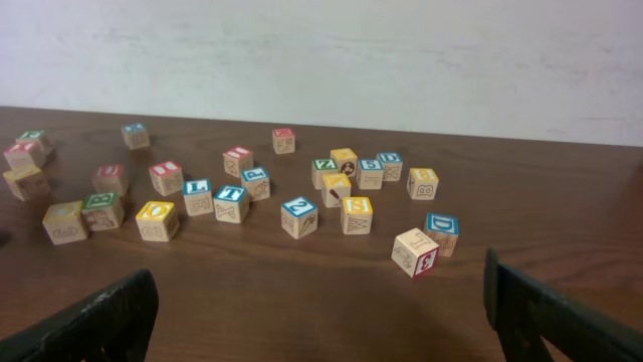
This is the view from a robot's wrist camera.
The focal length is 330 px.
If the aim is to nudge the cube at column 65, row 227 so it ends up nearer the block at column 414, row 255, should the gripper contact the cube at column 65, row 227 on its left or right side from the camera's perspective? left
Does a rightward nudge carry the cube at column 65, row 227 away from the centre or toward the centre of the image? toward the centre
